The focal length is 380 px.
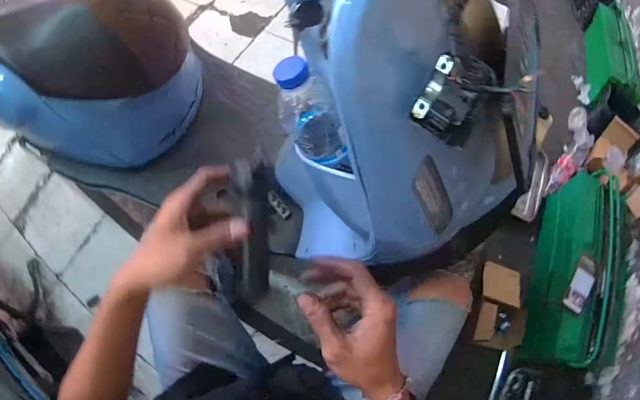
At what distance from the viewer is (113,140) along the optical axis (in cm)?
63.4

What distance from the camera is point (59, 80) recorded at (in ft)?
1.648

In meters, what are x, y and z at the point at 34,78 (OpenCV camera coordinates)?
(-0.495, -0.194, 0.486)

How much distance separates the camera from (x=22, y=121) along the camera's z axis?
1.867 feet

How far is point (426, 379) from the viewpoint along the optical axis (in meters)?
0.521

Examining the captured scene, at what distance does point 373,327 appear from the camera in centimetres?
33.4

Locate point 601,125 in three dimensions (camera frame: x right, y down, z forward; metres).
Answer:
(1.153, -0.227, 1.180)

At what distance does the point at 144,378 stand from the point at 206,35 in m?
1.292

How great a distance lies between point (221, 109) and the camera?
0.844 m

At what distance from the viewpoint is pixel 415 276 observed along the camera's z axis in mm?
635

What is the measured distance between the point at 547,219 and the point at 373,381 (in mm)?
979

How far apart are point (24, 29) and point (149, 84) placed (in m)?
0.253

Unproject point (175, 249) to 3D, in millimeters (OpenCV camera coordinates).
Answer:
(-133, 50, 332)

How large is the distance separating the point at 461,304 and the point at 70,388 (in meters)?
0.535

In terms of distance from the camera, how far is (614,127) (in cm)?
114.3

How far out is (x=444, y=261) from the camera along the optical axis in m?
1.046
